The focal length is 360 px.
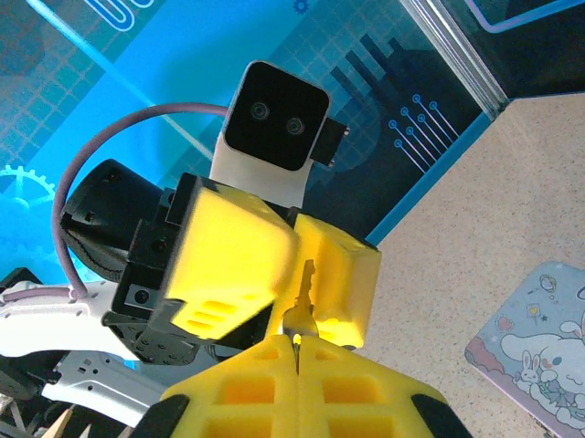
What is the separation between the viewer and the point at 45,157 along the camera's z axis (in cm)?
65.5

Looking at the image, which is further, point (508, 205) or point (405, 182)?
point (405, 182)

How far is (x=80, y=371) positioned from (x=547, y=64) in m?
0.856

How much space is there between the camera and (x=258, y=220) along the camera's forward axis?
93 mm

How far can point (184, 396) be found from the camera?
2.51 inches

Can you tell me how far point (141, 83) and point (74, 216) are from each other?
539 millimetres

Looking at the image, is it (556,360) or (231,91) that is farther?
(231,91)

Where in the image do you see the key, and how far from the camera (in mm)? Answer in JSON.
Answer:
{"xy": [303, 307], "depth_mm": 105}

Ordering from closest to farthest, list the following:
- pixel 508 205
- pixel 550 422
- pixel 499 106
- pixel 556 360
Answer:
pixel 550 422 → pixel 556 360 → pixel 508 205 → pixel 499 106

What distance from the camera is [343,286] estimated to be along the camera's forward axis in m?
0.093

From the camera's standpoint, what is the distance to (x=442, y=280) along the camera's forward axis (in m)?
0.539

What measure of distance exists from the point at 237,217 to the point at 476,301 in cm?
46.5

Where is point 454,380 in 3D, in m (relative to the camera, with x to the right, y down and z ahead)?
(0.190, 0.186, 0.418)

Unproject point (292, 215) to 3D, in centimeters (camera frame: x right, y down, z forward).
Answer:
(0.0, -0.3, 15.4)

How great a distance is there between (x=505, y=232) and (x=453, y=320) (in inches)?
5.99

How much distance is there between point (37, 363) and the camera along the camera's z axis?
1.282 ft

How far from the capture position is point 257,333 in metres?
0.153

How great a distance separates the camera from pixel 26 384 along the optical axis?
378 millimetres
